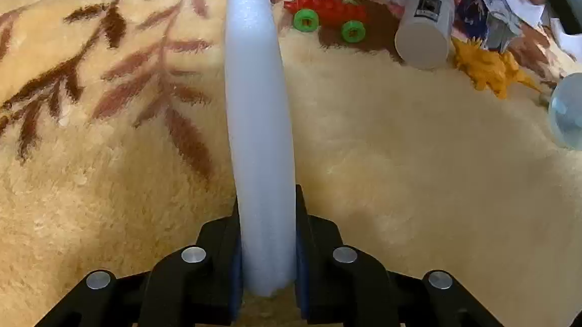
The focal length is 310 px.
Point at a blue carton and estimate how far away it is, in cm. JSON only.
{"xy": [487, 17], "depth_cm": 24.9}
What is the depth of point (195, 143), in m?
0.144
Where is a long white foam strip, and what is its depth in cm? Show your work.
Location: (258, 108)
Endpoints: (227, 130), (290, 124)
Apparent size = sqrt((290 - 227)**2 + (130 - 124)**2) = 63 px
Actual size ~ 1.9 cm
Distance = focal length * actual size / apparent size = 310 * 1.9 / 63 = 9.3 cm
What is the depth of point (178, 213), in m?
0.114
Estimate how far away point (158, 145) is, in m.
0.140
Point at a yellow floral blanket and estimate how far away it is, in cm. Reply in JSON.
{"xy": [66, 198], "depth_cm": 10.9}
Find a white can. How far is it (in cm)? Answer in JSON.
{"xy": [425, 27], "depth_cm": 20.9}
